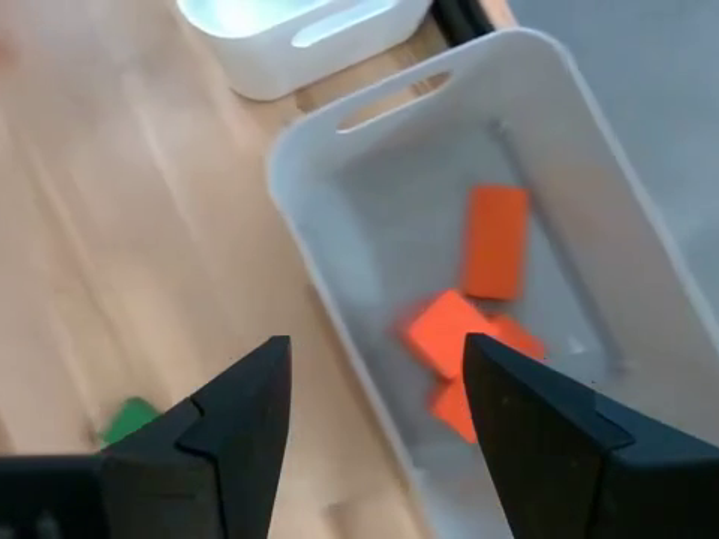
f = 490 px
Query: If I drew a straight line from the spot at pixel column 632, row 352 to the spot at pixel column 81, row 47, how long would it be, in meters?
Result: around 0.350 m
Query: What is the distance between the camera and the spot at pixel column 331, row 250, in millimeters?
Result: around 273 mm
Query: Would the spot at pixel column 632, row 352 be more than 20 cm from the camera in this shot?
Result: yes
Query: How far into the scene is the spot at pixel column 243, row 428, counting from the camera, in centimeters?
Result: around 6.8 cm
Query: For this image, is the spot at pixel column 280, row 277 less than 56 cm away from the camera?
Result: yes
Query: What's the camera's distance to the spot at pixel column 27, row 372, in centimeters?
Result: around 25.6 cm
